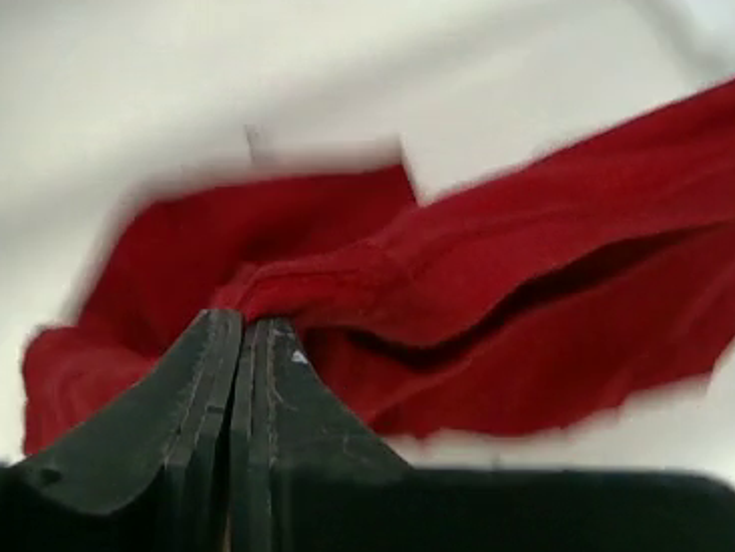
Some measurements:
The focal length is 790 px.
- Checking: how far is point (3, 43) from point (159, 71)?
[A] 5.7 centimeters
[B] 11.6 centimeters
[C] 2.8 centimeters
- B
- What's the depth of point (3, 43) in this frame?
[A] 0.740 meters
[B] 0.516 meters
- B
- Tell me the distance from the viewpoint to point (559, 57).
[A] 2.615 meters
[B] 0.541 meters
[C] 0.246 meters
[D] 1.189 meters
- B
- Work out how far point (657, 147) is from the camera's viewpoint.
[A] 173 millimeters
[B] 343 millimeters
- A
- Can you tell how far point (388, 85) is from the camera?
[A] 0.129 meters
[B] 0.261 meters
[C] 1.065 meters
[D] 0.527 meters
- D
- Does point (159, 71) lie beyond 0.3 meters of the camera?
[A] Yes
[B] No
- A
